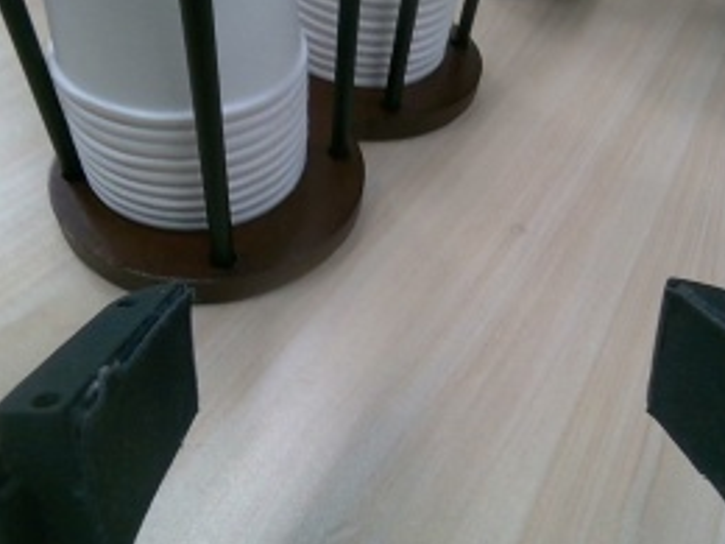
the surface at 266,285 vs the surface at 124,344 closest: surface at 124,344
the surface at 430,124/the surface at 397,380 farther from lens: surface at 430,124
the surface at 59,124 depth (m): 0.184
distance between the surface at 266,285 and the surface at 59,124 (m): 0.079
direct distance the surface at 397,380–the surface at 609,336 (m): 0.073
